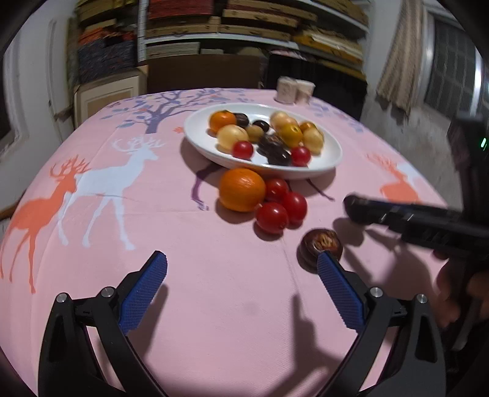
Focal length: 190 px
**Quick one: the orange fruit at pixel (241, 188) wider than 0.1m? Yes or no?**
No.

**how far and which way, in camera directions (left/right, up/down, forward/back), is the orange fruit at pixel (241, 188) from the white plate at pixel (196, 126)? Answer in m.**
0.075m right; 0.112m down; 0.115m back.

